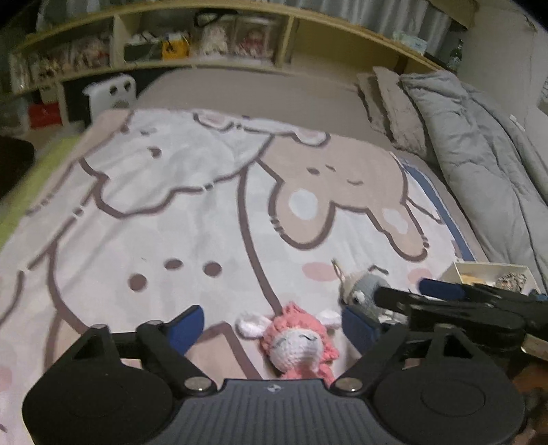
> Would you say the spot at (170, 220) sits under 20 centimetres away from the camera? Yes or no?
No.
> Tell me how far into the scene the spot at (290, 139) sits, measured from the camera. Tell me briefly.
48.9 centimetres from the camera.
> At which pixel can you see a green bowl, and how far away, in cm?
I don't see any green bowl in this image.
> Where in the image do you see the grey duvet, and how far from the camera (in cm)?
(480, 154), 52.7 centimetres
